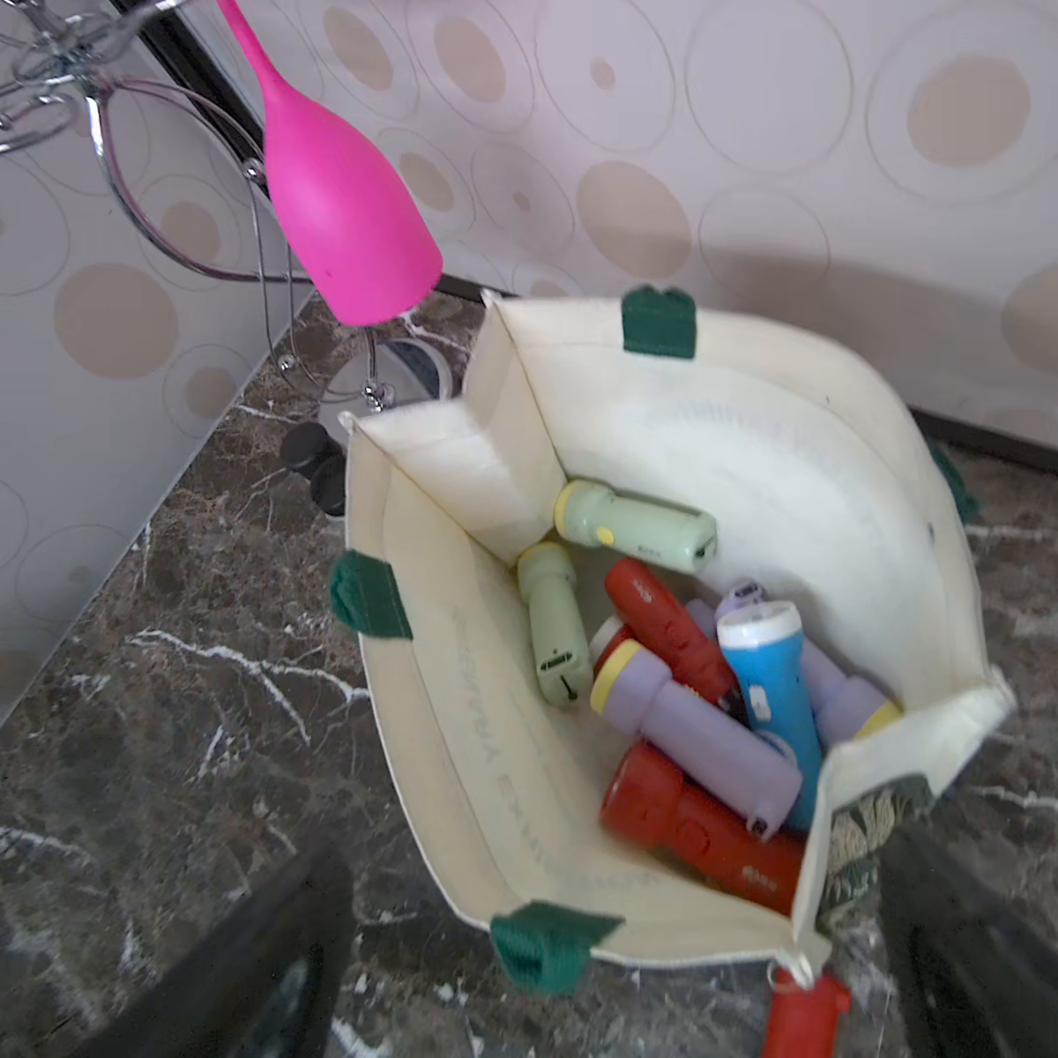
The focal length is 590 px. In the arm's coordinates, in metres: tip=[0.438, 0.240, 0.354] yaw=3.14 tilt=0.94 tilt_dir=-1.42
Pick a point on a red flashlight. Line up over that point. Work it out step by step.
Red flashlight: at (661, 626)
Where the gripper would land: (714, 847)
Offset right in the image ≈ -0.027 m
Offset up in the image ≈ 0.121 m
Image right, in the arm's axes = (cos(yaw), sin(yaw)) = (cos(3.14), sin(3.14)) = (-1.000, 0.002)
Image up, in the arm's axes = (-sin(yaw), cos(yaw)) = (-0.002, -1.000)
Move = offset right · image right + offset up · image up = -0.027 · (-1.000, 0.002) + 0.121 · (-0.002, -1.000) = (0.027, -0.121) m
New position = tip + move = (0.438, 0.240) + (0.027, -0.121) = (0.465, 0.119) m
Distance to move = √(0.027² + (-0.121)²) = 0.124 m
Lined up to begin with (within 0.02 m)? 0.124 ≥ 0.02, so no
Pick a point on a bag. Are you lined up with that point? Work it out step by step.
Bag: at (720, 413)
Where the gripper would land: (714, 847)
Offset right in the image ≈ 0.022 m
Offset up in the image ≈ 0.201 m
Image right, in the arm's axes = (cos(yaw), sin(yaw)) = (cos(3.14), sin(3.14)) = (-1.000, 0.002)
Image up, in the arm's axes = (-sin(yaw), cos(yaw)) = (-0.002, -1.000)
Move = offset right · image right + offset up · image up = 0.022 · (-1.000, 0.002) + 0.201 · (-0.002, -1.000) = (-0.022, -0.201) m
New position = tip + move = (0.438, 0.240) + (-0.022, -0.201) = (0.416, 0.039) m
Distance to move = √((-0.022)² + (-0.201)²) = 0.202 m
Lined up (within 0.02 m)? 0.202 ≥ 0.02, so no
